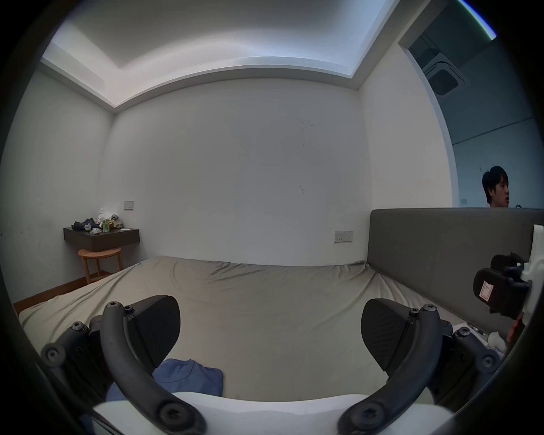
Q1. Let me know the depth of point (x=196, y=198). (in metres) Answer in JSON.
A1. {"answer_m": 1.305}

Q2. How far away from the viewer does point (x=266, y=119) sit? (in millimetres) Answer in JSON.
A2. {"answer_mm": 1285}

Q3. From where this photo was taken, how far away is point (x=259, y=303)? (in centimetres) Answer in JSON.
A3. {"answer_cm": 73.0}

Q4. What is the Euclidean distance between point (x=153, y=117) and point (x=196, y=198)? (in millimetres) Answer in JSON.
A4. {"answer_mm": 1209}

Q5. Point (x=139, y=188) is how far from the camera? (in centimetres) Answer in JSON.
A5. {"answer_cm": 130.1}

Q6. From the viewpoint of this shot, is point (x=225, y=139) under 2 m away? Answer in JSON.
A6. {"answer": true}

